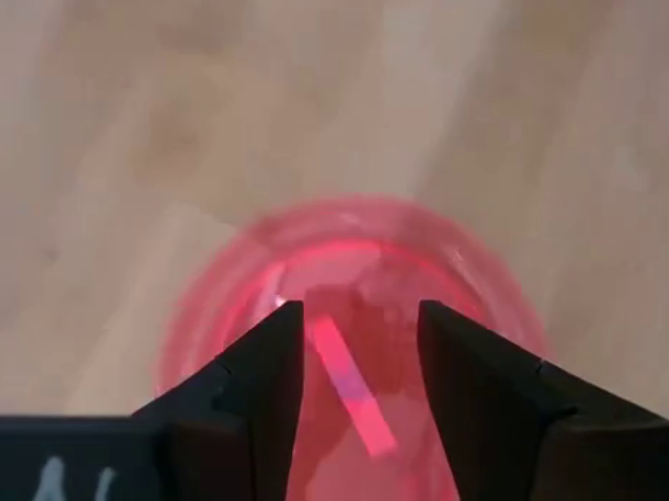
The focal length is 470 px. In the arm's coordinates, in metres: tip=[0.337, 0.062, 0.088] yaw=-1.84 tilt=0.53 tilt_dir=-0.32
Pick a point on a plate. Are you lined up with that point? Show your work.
Plate: pixel (353, 322)
Where the gripper would land: (338, 331)
Offset right in the picture ≈ 0.007 m
Offset up in the picture ≈ 0.003 m
Picture right, in the arm's axes = (cos(yaw), sin(yaw)) = (cos(-1.84), sin(-1.84)) = (-0.266, -0.964)
Picture up, in the arm's axes = (-sin(yaw), cos(yaw)) = (0.964, -0.266)
Move = offset right * picture right + offset up * picture up = 0.007 * (-0.266, -0.964) + 0.003 * (0.964, -0.266) = (0.001, -0.008) m
New position = tip + move = (0.337, 0.062) + (0.001, -0.008) = (0.338, 0.054) m
Length of the move = sqrt(0.001^2 + (-0.008)^2) = 0.008 m
Lined up (within 0.02 m)? 0.008 < 0.02, so yes
